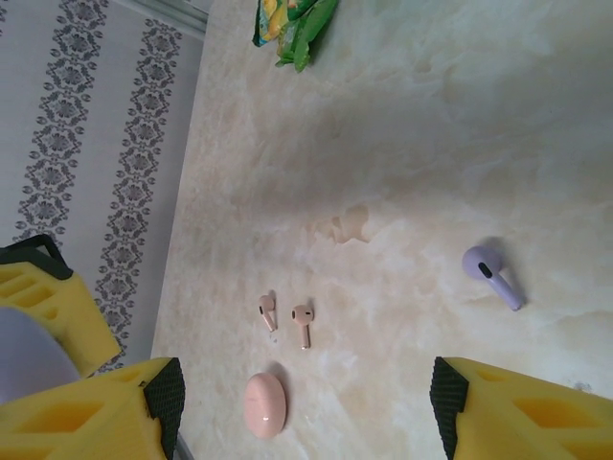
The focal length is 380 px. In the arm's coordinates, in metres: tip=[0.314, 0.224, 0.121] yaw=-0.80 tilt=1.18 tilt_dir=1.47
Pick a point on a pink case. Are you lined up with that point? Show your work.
Pink case: at (265, 404)
Where the gripper would land if it went straight down: (537, 370)
Offset right in the picture ~ -0.196 m
Offset up in the picture ~ -0.026 m
Picture right, in the arm's axes = (cos(yaw), sin(yaw)) = (cos(-0.80), sin(-0.80)) = (0.697, -0.717)
Picture up, in the arm's axes = (-sin(yaw), cos(yaw)) = (0.717, 0.697)
Move = offset right * picture right + offset up * picture up = -0.196 * (0.697, -0.717) + (-0.026) * (0.717, 0.697) = (-0.155, 0.122) m
New position = tip + move = (0.314, 0.224) + (-0.155, 0.122) = (0.159, 0.346) m
Distance to move = sqrt((-0.155)**2 + 0.122**2) = 0.197 m
Lined up (within 0.02 m)? 0.197 >= 0.02, so no
